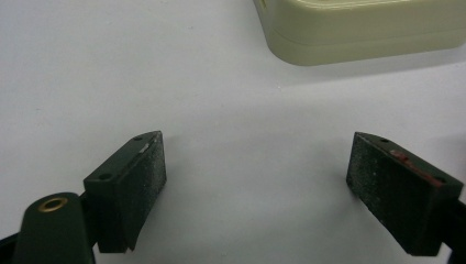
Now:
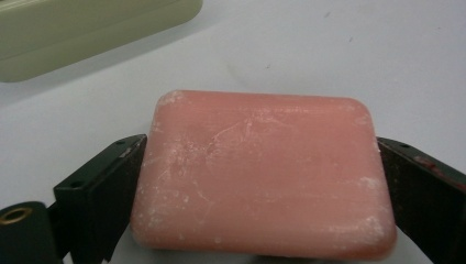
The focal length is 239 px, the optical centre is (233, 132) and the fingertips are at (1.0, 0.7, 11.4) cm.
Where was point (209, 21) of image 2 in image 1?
out of view
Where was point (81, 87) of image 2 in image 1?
[362, 85]
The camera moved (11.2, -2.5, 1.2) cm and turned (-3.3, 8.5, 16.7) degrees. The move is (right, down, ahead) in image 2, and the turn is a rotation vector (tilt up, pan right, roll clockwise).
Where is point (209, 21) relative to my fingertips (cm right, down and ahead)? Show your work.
Same point in image 1: out of view, so can't triangulate
Depth by eye ~ 13.9 cm
Right of the camera = (x - centre x) * depth / focal length = (209 - 233) * 13.9 / 239 = -1.4 cm
Down from the camera = (y - centre y) * depth / focal length = (21 - 132) * 13.9 / 239 = -6.5 cm
Offset = (right, down, depth) - fingertips = (-1.4, -6.5, 13.9) - (1.0, 0.7, 11.4) = (-2.4, -7.2, 2.5) cm
Between the fingers? no
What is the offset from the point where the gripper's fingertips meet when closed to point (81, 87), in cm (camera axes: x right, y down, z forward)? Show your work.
Same point in image 1: (362, 85)
Lens distortion: small
Without the rotation = (362, 85) rotated by (3.3, -8.5, -16.7) degrees = (302, 45)
Shift in x = 302 - 81 = 221 px
Pixels from centre = 302 - 233 = 69 px
Depth = (focal length * move right - pixels from centre * move ahead) / shift = (239 * 11.2 - 69 * 1.2) / 221 = (2676.8 - 82.8) / 221 = 2594 / 221 = 11.7 cm
Right of the camera = (x - centre x) * depth / focal length = (81 - 233) * 11.7 / 239 = -7.4 cm
Down from the camera = (y - centre y) * depth / focal length = (87 - 132) * 11.7 / 239 = -2.2 cm
Offset = (right, down, depth) - fingertips = (-7.4, -2.2, 11.7) - (1.0, 0.7, 11.4) = (-8.4, -2.9, 0.3) cm
Between the fingers? no
